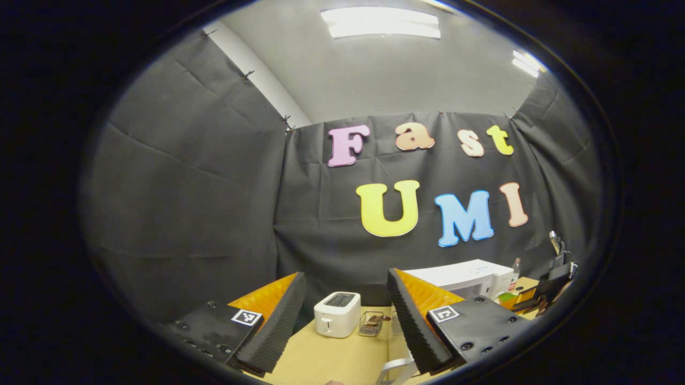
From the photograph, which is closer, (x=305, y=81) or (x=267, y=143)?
(x=267, y=143)

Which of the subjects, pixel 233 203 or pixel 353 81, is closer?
pixel 233 203

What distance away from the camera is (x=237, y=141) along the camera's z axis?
2.549ft

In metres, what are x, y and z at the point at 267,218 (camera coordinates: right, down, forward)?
(-0.430, 0.154, 0.904)

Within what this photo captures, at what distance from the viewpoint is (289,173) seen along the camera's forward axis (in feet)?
3.597

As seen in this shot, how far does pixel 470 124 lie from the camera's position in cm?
96.9

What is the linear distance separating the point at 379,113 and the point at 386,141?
5.775 ft

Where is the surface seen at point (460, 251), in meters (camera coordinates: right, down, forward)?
(0.638, 0.349, 0.719)

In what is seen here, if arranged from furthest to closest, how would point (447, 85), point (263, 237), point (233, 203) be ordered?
point (447, 85) → point (263, 237) → point (233, 203)

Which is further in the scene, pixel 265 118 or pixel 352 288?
pixel 265 118

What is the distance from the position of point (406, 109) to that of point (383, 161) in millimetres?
1907

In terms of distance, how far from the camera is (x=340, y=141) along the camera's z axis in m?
1.158

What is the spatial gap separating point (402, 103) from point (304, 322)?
3025 millimetres

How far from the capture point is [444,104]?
6.358 feet

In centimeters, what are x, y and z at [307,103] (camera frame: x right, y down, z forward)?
(-56.3, -166.0, 234.1)

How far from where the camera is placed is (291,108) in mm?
2166

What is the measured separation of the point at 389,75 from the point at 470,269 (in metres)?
2.478

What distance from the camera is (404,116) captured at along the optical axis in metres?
1.123

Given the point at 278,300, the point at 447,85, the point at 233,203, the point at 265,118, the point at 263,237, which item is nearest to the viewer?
the point at 278,300

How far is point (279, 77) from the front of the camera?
177.6 cm

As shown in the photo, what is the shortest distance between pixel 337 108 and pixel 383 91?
0.809 metres

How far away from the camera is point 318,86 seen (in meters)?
2.003

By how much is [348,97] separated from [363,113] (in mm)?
432
